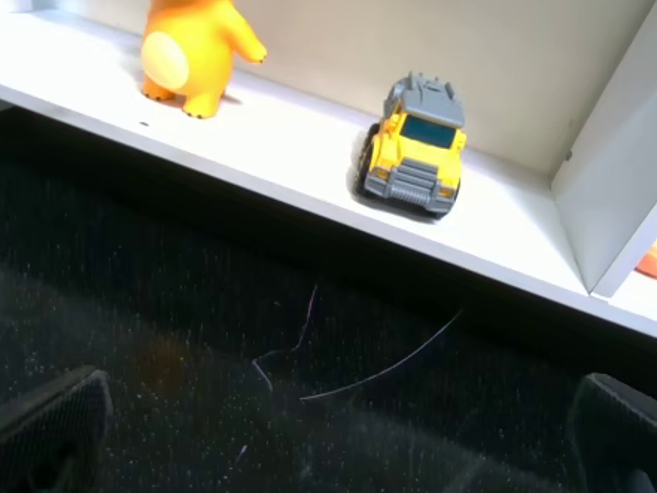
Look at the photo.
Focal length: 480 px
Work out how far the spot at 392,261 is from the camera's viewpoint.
44.6 cm.
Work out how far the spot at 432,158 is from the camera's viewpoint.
29.5 cm.
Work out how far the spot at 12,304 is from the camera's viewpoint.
29.0 cm.
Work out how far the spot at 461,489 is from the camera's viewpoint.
27.0 cm.
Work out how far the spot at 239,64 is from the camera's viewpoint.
47.5 cm.
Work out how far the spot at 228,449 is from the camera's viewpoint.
25.2 cm.
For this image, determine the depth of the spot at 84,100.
33.6 cm.
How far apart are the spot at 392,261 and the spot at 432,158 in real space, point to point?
16.6 cm.
